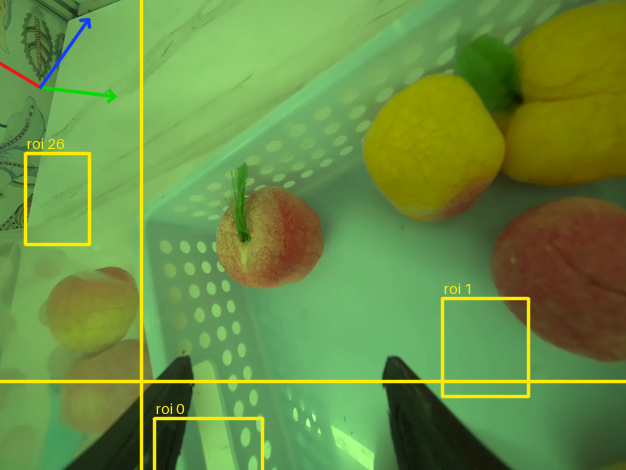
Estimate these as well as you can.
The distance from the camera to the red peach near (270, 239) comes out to 15 cm.
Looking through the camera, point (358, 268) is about 18 cm away.
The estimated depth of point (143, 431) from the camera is 6 cm.
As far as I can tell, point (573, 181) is 12 cm from the camera.
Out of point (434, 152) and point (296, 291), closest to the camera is point (434, 152).
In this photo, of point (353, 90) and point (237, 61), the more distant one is point (237, 61).
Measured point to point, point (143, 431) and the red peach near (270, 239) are 10 cm apart.
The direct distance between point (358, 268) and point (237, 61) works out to 21 cm.
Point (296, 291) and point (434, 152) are 13 cm apart.
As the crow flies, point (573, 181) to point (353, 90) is 10 cm.
